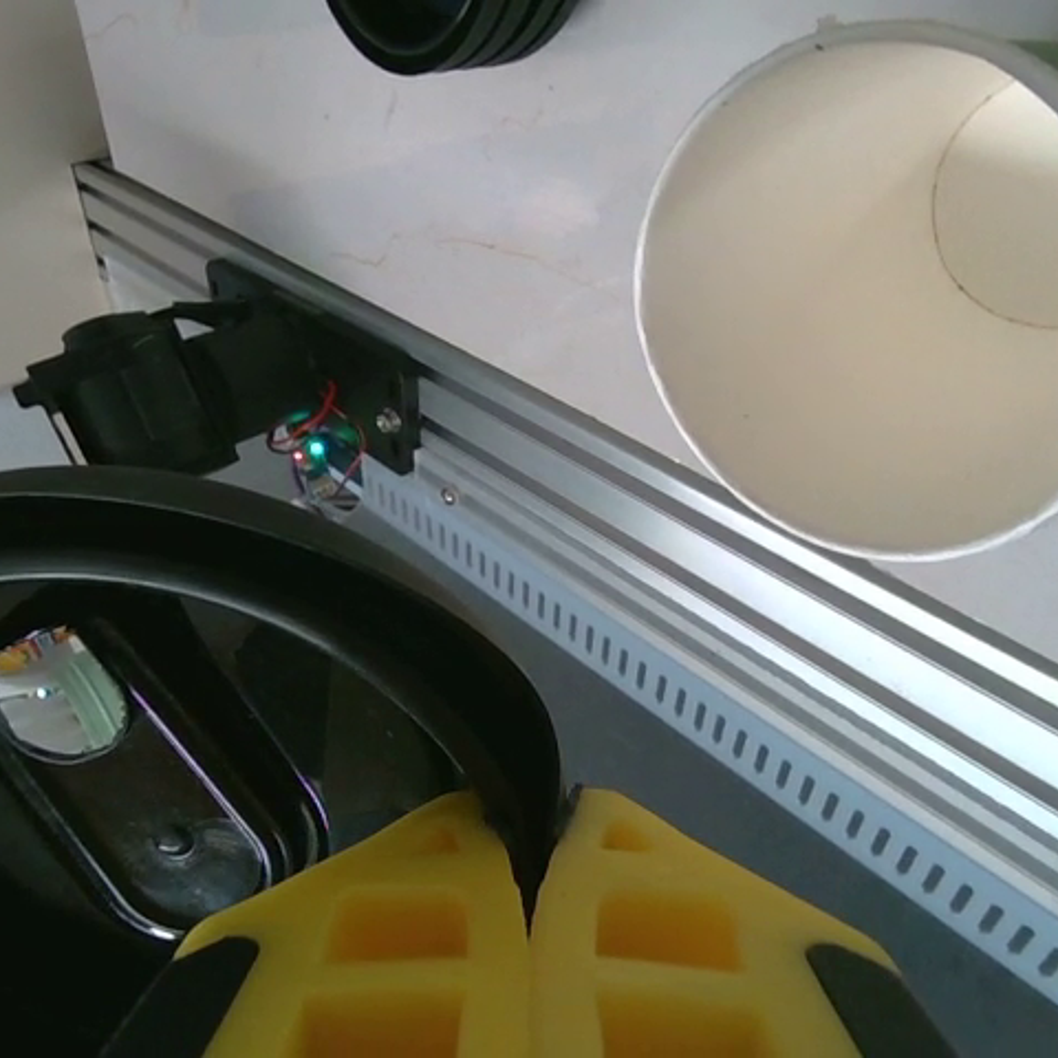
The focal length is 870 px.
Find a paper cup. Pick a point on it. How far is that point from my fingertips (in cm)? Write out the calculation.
Where the fingertips would meet: at (530, 838), depth ≈ 9.4 cm
Paper cup: at (926, 241), depth ≈ 22.5 cm
Forward = object depth - fingertip depth = 22.5 - 9.4 = 13.1 cm
Right of the fingertips ≈ 10.6 cm
Down from the fingertips ≈ -10.9 cm
Distance = √(forward² + right² + down²) = √(13.1² + 10.6² + (-10.9)²) = 20.1 cm
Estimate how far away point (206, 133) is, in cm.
48.9
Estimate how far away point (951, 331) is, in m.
0.219
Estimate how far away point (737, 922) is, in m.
0.067
